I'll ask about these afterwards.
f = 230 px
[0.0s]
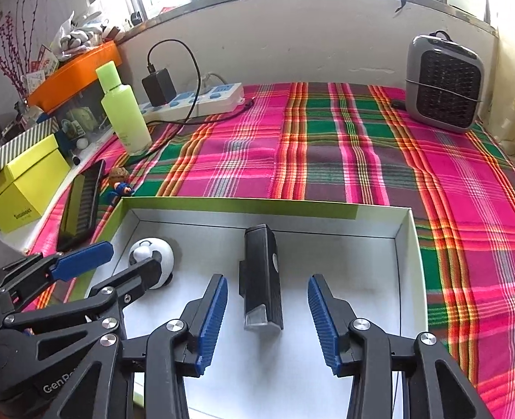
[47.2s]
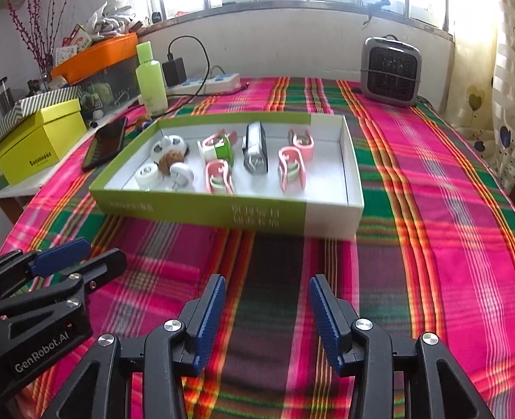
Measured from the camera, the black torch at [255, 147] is 208 mm away.
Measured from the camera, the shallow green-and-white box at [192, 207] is 167 mm away.
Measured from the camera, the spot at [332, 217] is 147 mm away.
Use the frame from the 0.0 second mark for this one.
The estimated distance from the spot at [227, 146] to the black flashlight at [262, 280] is 187 mm.
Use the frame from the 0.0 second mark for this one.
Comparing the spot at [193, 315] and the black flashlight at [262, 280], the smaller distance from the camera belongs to the spot at [193, 315].
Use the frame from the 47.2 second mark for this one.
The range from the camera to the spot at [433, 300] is 115 mm.
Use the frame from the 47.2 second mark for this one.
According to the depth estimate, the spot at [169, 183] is 227 mm from the camera.
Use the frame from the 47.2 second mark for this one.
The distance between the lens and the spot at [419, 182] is 195 mm.
